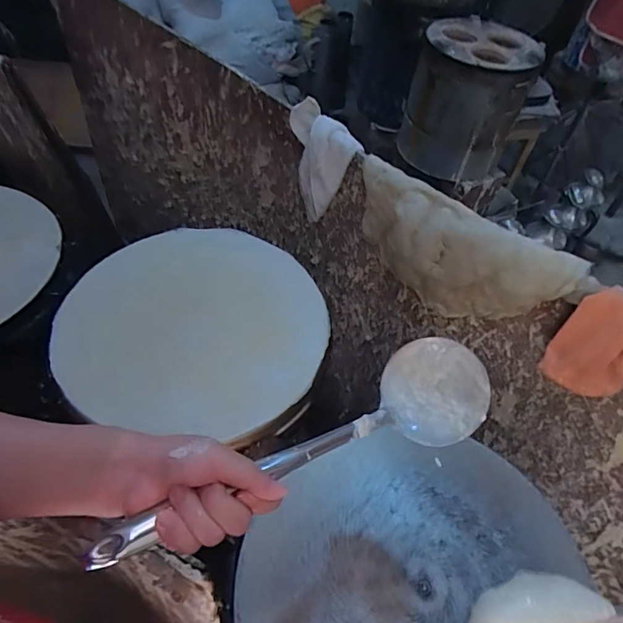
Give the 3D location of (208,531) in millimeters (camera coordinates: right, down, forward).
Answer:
(-68, 146, 318)

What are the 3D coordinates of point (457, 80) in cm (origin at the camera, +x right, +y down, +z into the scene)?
(44.9, -71.3, 148.0)

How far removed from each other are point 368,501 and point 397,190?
17.83 inches

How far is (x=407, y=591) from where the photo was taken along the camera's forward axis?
50.1 centimetres

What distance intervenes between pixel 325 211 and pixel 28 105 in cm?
76.5

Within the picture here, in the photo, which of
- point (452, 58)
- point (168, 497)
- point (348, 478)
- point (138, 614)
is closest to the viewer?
point (168, 497)

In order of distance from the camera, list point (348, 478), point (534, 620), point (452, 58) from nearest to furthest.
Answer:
point (534, 620)
point (348, 478)
point (452, 58)

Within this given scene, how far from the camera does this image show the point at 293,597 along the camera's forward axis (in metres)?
0.49

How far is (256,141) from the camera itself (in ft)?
3.10

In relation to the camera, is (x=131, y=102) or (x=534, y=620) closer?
(x=534, y=620)

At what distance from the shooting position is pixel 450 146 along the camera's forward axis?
1.62m

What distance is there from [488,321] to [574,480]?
0.990 feet

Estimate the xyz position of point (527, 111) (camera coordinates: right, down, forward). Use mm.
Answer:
(843, -780, 1870)

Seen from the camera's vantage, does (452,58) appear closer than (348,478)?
No

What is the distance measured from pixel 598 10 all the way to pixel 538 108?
58.2 centimetres

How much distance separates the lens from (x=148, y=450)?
1.085 feet

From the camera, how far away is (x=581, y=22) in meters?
2.27

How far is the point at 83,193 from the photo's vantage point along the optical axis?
4.083 ft

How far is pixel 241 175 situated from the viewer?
106.1 centimetres

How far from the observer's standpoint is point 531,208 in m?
2.07

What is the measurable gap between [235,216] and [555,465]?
0.86 m

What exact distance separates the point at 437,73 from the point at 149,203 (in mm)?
1003

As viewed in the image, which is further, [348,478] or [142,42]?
[142,42]
